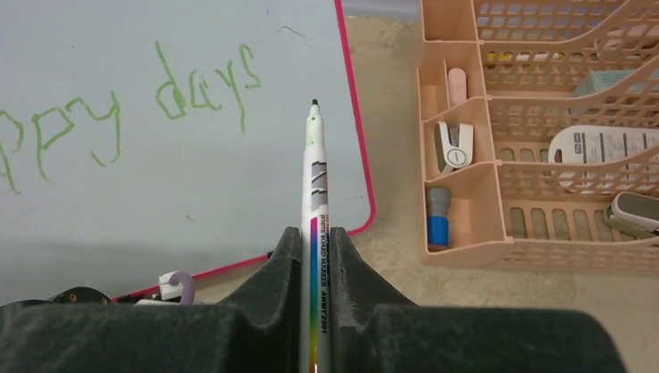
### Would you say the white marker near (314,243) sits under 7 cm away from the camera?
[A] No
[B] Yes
[A] No

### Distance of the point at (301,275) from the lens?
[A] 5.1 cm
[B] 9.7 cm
[B] 9.7 cm

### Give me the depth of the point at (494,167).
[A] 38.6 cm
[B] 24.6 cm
[A] 38.6 cm

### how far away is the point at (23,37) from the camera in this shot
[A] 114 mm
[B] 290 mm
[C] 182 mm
[B] 290 mm

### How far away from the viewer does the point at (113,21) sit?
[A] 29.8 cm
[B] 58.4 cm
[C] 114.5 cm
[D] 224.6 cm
[A] 29.8 cm

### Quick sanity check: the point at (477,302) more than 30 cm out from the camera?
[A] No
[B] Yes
[B] Yes

